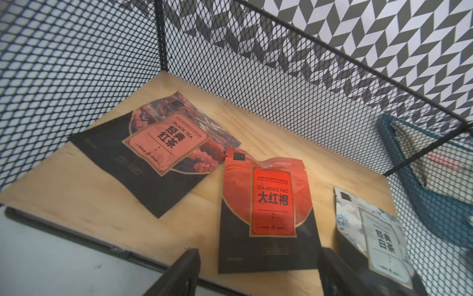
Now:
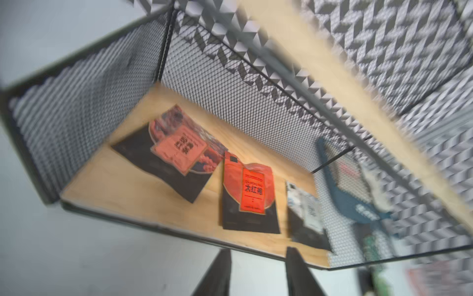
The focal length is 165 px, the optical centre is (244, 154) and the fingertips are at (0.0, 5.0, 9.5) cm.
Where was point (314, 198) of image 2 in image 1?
[388, 216]
